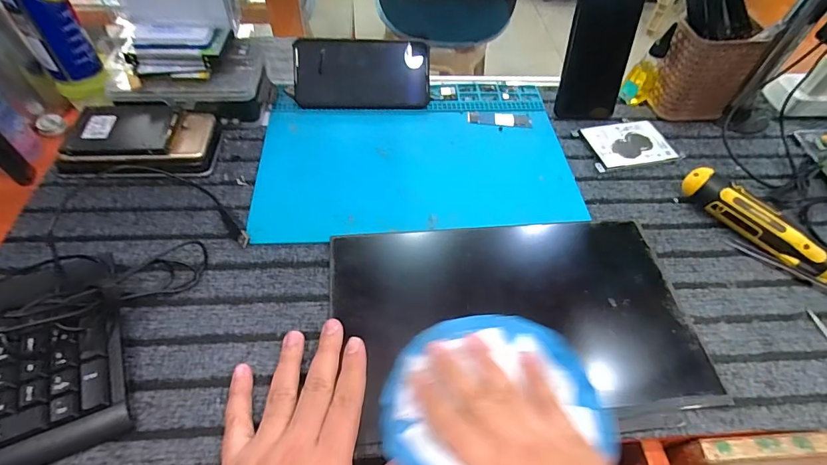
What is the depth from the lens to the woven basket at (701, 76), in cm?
51.5
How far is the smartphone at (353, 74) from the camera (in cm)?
50.7
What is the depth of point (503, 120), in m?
0.521
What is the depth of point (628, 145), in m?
0.497
